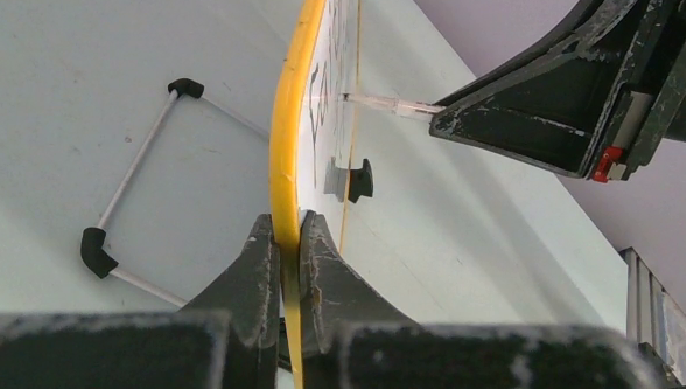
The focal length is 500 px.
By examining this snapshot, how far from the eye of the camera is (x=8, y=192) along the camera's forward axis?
233 mm

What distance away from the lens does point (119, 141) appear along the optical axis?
0.951 ft

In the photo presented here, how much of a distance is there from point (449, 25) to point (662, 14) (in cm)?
58.3

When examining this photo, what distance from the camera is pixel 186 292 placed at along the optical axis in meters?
0.27

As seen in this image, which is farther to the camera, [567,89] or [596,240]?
[596,240]

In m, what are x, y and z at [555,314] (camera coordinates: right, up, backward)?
(0.221, -0.125, -0.553)

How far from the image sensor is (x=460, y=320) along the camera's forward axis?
0.43 meters

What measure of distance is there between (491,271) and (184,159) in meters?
0.33

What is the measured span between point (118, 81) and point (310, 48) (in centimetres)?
22.1

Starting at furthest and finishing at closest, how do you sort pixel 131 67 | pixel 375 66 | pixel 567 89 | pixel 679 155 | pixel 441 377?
1. pixel 679 155
2. pixel 375 66
3. pixel 131 67
4. pixel 567 89
5. pixel 441 377

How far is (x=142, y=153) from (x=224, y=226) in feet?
0.22

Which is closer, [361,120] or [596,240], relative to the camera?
[361,120]

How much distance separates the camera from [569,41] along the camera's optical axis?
0.26 meters

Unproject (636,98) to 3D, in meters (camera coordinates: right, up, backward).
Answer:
(0.139, 0.046, -0.247)

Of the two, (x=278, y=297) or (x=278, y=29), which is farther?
(x=278, y=29)

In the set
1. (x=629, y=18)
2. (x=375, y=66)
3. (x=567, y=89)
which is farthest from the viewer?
(x=375, y=66)

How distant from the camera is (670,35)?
23.6 centimetres

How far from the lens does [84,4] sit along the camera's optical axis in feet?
1.05

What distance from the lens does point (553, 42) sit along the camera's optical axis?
0.27m

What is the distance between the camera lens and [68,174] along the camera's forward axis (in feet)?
0.85

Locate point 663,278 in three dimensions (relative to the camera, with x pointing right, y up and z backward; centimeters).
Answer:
(48.6, -12.7, -81.5)

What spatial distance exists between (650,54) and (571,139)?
0.176 ft

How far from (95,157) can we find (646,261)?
0.82m
